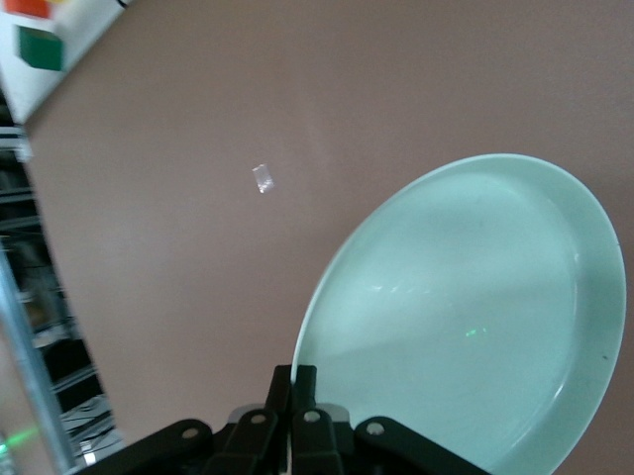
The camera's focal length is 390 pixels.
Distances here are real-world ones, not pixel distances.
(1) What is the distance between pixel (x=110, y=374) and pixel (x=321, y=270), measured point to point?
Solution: around 68.2 cm
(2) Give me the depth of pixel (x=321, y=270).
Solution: around 43.1 cm
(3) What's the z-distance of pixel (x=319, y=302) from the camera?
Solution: around 15.3 cm
